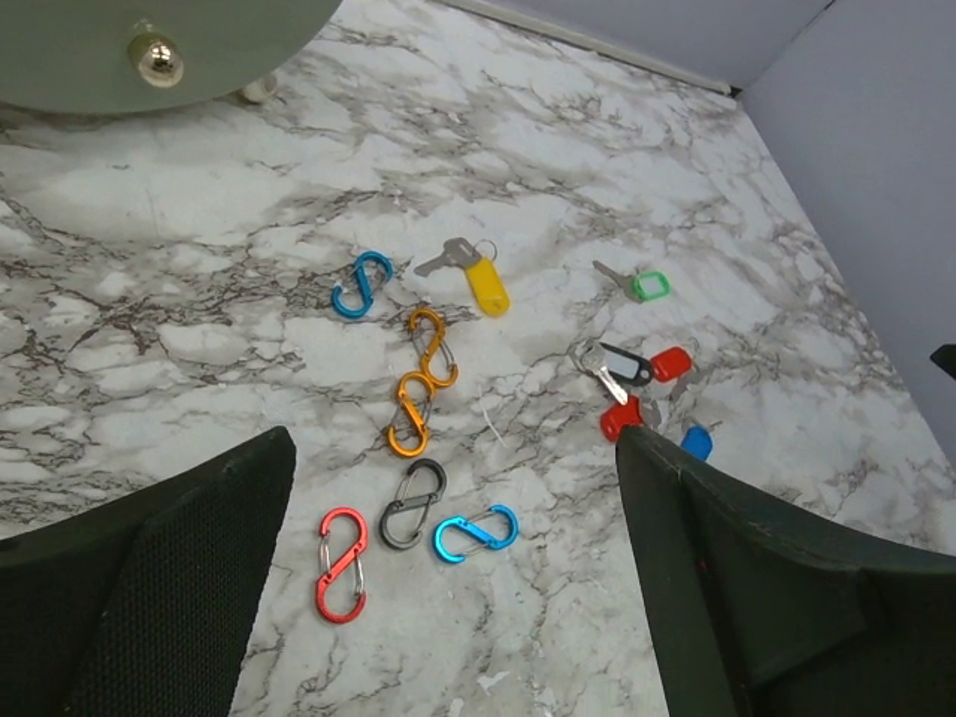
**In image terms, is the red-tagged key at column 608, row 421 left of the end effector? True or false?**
False

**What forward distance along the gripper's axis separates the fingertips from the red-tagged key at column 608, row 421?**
It's 0.143m.

